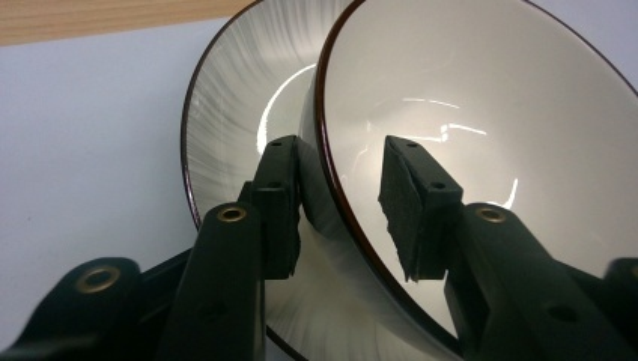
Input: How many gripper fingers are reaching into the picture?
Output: There are two gripper fingers.
Input: What's the camera depth reading for point x=68, y=197 in mm? Return JSON.
Output: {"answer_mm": 115}
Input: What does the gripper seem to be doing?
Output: It seems to be picking up or placing a bowl by its rim.
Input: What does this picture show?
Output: A black gripper has its two fingers on either side of the brown rim of a shiny, pale bowl, which is tilted over another dish with a dark rim on a white surface.
